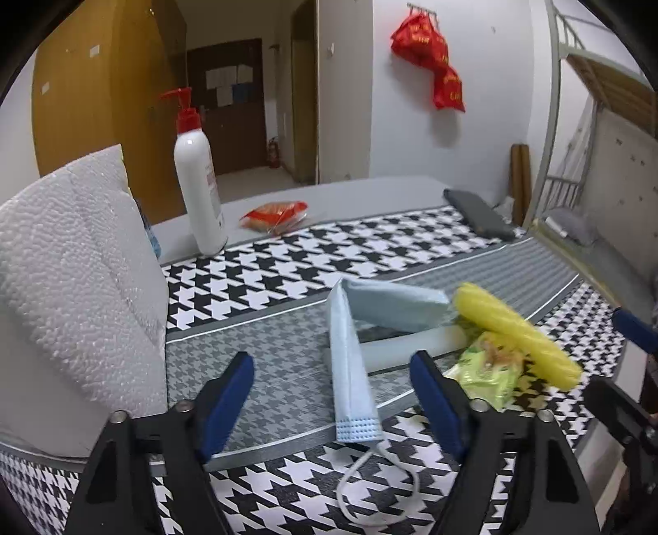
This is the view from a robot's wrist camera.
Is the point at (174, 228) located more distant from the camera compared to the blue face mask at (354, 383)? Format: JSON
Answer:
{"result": true}
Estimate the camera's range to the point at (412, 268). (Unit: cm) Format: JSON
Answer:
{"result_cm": 25.6}
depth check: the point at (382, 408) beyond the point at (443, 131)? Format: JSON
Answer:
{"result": false}
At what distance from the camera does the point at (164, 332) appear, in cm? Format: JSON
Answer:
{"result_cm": 18.3}
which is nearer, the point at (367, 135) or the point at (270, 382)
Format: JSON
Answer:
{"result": "point at (270, 382)"}
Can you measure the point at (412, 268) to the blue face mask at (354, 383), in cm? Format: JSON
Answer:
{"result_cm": 17.4}
